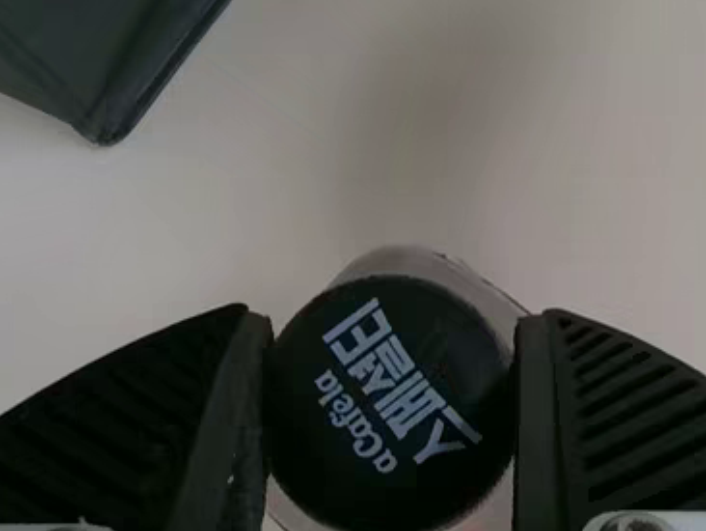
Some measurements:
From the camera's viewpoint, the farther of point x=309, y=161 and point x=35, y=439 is point x=309, y=161.
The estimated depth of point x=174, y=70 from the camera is 35.2 centimetres.
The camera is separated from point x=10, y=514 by 8.4 centimetres.
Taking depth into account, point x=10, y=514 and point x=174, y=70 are 29.5 centimetres apart.
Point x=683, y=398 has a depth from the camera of 9.3 centimetres.
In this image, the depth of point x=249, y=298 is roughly 31.4 centimetres.
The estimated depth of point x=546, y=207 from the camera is 30.2 centimetres.
